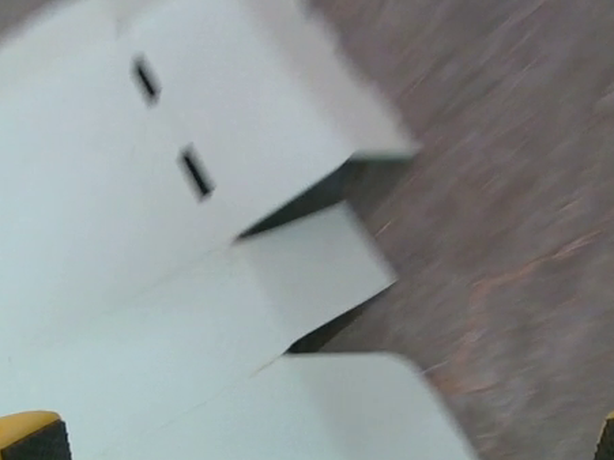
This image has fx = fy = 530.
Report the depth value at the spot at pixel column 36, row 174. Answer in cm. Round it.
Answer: approximately 19 cm
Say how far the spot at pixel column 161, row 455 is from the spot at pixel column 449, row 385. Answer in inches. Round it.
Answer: approximately 4 in
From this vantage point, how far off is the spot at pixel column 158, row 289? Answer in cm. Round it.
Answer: approximately 17 cm
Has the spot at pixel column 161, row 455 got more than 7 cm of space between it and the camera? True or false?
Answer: true
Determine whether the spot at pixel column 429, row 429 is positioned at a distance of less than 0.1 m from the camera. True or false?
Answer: false
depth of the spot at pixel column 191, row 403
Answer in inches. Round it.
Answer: approximately 6 in
